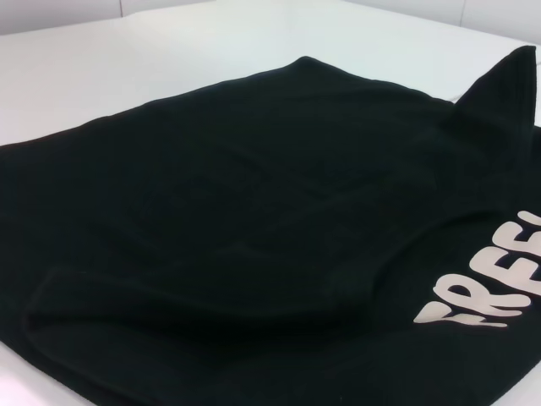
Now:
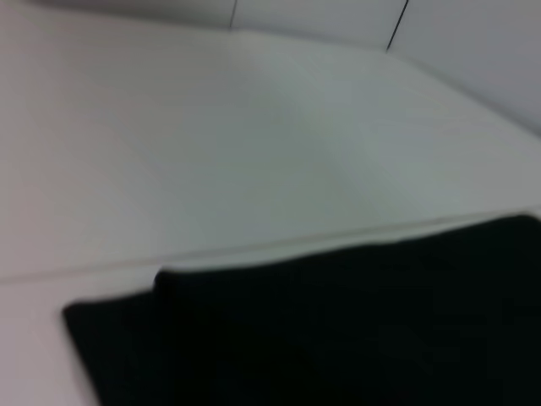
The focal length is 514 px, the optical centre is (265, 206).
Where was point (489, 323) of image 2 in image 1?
[437, 216]
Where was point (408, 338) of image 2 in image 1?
[352, 258]
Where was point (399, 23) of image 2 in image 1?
out of view
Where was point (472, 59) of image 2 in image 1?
out of view
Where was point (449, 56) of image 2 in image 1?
out of view
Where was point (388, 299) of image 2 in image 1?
[324, 226]
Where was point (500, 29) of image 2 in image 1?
out of view
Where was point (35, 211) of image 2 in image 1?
out of view
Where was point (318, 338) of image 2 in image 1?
[251, 289]
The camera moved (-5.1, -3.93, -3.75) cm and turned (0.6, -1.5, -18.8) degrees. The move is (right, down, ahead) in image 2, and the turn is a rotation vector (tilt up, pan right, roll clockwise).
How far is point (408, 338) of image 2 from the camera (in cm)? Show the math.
In image 1: (352, 258)
Lens distortion: small
With the camera's turn undone = (352, 258) rotated by (-0.6, 1.5, 18.8) degrees = (343, 291)
Shift in x = 343 - 408 = -65 px
Pixels from centre = 343 - 265 = 78 px
Depth = (focal length · move right - pixels from centre · move ahead) / shift = (514 · (-5.1) - 78 · (-3.75)) / (-65) = (-2621.4 - (-292.5)) / (-65) = -2328.9 / (-65) = 35.8 cm
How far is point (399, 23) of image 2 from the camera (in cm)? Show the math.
In image 1: out of view, so can't triangulate
Depth ≈ 110.5 cm
